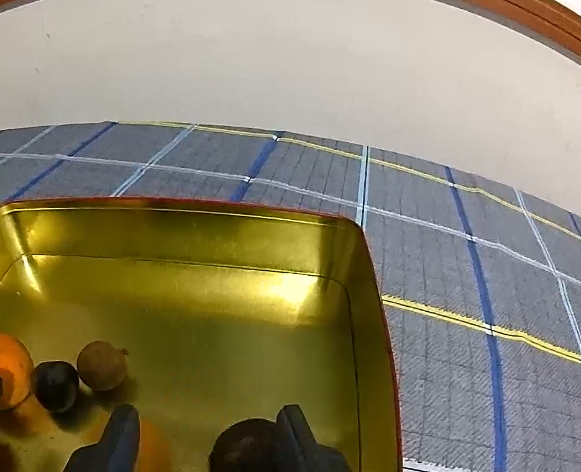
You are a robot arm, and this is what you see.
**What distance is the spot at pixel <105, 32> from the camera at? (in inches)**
19.9 inches

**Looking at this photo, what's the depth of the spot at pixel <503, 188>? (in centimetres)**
44.0 centimetres

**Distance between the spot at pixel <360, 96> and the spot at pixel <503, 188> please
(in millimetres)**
235 millimetres

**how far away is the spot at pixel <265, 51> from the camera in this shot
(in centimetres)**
51.5 centimetres

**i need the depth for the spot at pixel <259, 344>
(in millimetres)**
201 millimetres

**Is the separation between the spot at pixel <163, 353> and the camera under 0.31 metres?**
Yes

